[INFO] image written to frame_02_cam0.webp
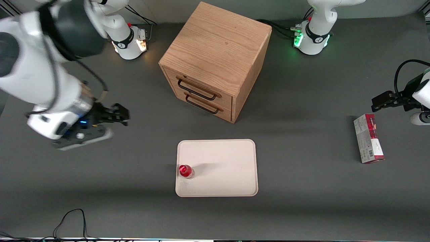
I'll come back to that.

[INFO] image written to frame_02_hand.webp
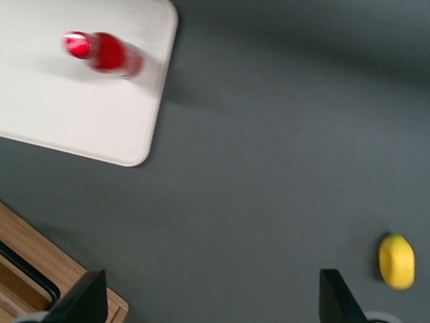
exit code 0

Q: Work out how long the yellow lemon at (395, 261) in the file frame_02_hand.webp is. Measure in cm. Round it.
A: 9 cm
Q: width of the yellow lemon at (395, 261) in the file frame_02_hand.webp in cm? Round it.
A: 6 cm
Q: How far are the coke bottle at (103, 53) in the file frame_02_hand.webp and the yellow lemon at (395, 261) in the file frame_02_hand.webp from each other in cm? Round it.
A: 52 cm
